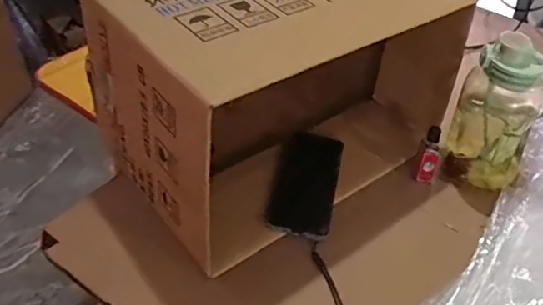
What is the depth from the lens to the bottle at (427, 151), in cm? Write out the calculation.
Edge pixels: (437, 126), (422, 183)
Real size across the view: about 8.2 cm
Apparent size = sqrt((437 - 422)^2 + (183 - 126)^2) = 59 px
Focal length: about 550 px
Distance from the camera = focal length * real size / apparent size = 550 * 8.2 / 59 = 76.4 cm
